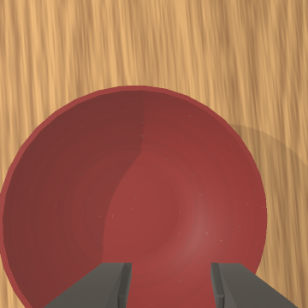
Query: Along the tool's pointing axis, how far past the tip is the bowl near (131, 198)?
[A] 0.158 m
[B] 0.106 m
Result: [A]
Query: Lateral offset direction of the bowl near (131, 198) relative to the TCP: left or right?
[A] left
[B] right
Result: [A]
